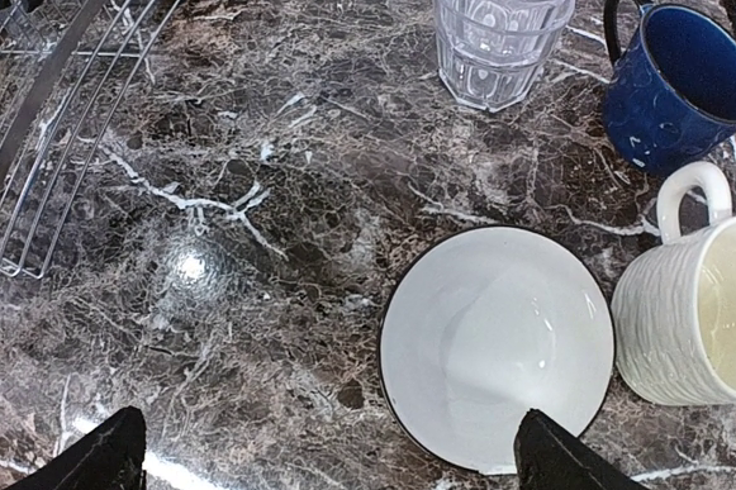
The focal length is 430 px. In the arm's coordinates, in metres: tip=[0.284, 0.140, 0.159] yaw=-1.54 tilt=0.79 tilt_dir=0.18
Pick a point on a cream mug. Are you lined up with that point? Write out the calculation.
Cream mug: at (680, 296)
Where the gripper would land if it went straight down: (370, 397)
Offset right in the picture ≈ 0.150 m
Offset up in the picture ≈ 0.035 m
Picture right, in the arm's axes = (cos(yaw), sin(yaw)) = (cos(-1.54), sin(-1.54)) = (0.031, -1.000)
Picture up, in the arm's axes = (-sin(yaw), cos(yaw)) = (1.000, 0.031)
Move = offset right × picture right + offset up × picture up = 0.150 × (0.031, -1.000) + 0.035 × (1.000, 0.031) = (0.040, -0.149) m
Target = tip + move = (0.284, 0.140) + (0.040, -0.149) = (0.324, -0.009) m
Distance to move = √(0.040² + (-0.149)²) = 0.154 m
Lined up (within 0.02 m)? 0.154 ≥ 0.02, so no
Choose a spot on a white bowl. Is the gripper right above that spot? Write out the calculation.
White bowl: at (498, 322)
Where the gripper would land if it went straight down: (370, 397)
Offset right in the picture ≈ 0.061 m
Offset up in the picture ≈ 0.035 m
Picture right, in the arm's axes = (cos(yaw), sin(yaw)) = (cos(-1.54), sin(-1.54)) = (0.031, -1.000)
Picture up, in the arm's axes = (-sin(yaw), cos(yaw)) = (1.000, 0.031)
Move = offset right × picture right + offset up × picture up = 0.061 × (0.031, -1.000) + 0.035 × (1.000, 0.031) = (0.037, -0.060) m
Target = tip + move = (0.284, 0.140) + (0.037, -0.060) = (0.321, 0.080) m
Distance to move = √(0.037² + (-0.060)²) = 0.070 m
Lined up (within 0.02 m)? 0.070 ≥ 0.02, so no
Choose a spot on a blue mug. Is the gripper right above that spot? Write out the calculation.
Blue mug: at (675, 100)
Where the gripper would land if it went straight down: (370, 397)
Offset right in the picture ≈ 0.175 m
Offset up in the picture ≈ 0.136 m
Picture right, in the arm's axes = (cos(yaw), sin(yaw)) = (cos(-1.54), sin(-1.54)) = (0.031, -1.000)
Picture up, in the arm's axes = (-sin(yaw), cos(yaw)) = (1.000, 0.031)
Move = offset right × picture right + offset up × picture up = 0.175 × (0.031, -1.000) + 0.136 × (1.000, 0.031) = (0.141, -0.171) m
Target = tip + move = (0.284, 0.140) + (0.141, -0.171) = (0.425, -0.031) m
Distance to move = √(0.141² + (-0.171)²) = 0.222 m
Lined up (within 0.02 m)? 0.222 ≥ 0.02, so no
